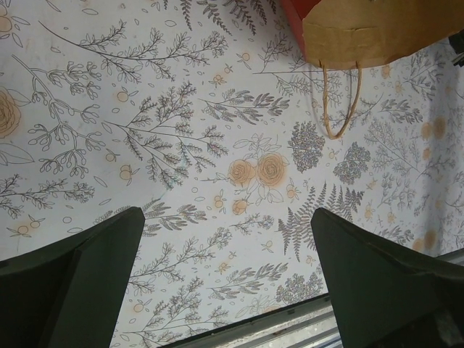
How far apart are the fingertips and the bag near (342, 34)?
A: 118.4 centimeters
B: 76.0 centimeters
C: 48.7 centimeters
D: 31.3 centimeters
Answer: D
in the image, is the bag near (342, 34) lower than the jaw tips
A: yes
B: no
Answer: B
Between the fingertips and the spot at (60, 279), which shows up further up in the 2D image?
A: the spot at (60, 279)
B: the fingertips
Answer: B
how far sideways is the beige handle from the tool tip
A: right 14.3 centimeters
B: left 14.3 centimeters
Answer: A
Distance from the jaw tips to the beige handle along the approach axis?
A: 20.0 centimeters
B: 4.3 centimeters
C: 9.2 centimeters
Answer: A
